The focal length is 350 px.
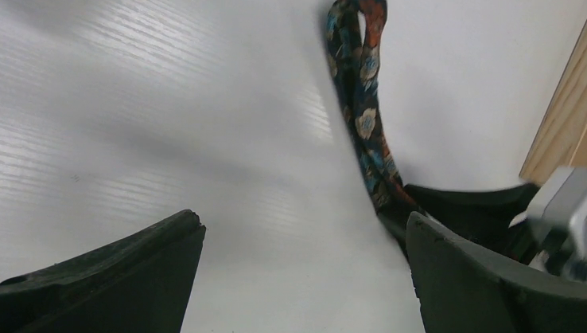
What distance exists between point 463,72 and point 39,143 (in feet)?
1.13

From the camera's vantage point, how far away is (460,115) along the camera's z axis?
0.35 metres

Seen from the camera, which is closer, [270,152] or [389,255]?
[270,152]

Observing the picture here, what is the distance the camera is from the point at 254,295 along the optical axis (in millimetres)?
277

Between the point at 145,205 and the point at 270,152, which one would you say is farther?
the point at 270,152

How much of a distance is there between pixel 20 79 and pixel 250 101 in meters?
0.12

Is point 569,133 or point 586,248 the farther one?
point 569,133

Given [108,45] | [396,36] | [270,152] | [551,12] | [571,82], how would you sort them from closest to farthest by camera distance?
[108,45] < [270,152] < [396,36] < [551,12] < [571,82]

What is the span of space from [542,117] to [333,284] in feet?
1.17

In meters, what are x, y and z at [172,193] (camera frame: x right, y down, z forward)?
(-0.077, 0.018, 0.225)

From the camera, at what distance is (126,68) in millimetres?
195

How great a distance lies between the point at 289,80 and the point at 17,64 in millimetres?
148

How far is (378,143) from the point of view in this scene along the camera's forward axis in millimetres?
283

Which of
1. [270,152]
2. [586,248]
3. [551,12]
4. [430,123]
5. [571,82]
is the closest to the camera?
[586,248]

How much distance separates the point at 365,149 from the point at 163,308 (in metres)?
0.21

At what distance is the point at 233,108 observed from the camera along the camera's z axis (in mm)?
230

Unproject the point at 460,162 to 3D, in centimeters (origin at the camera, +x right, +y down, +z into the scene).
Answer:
(18.5, -0.5, 37.1)

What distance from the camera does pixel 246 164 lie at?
245mm

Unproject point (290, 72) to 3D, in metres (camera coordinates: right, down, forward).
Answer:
(-0.002, -0.065, 0.243)

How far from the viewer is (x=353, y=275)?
330mm

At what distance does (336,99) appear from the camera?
269 mm

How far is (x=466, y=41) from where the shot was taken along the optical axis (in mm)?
325

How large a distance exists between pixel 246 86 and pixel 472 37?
0.779 feet
